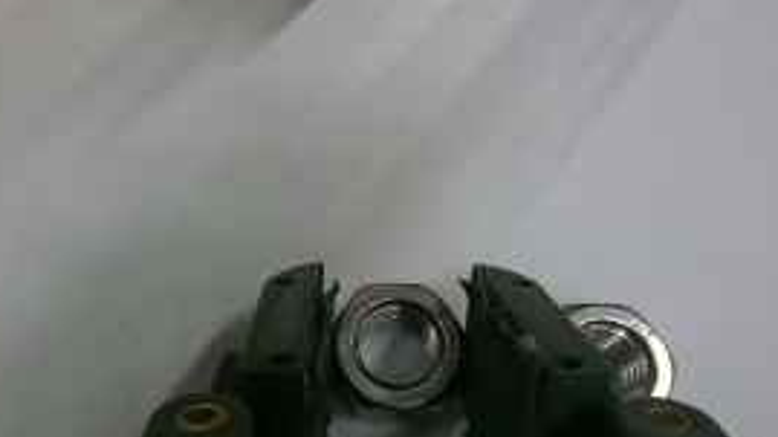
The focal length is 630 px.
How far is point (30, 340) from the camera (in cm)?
11.2
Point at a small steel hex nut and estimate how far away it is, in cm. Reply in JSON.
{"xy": [391, 305], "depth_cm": 9.5}
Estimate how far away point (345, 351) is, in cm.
9.1
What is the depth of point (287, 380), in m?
0.069
